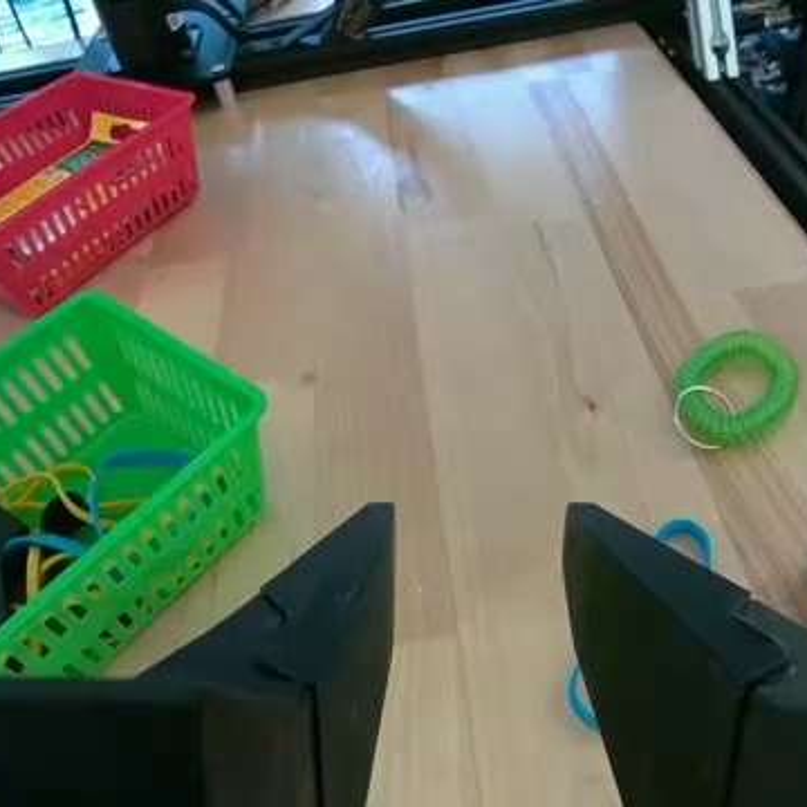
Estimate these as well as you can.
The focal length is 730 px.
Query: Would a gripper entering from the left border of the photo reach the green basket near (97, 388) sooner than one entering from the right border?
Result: yes
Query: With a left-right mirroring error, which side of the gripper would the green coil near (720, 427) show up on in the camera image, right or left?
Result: left
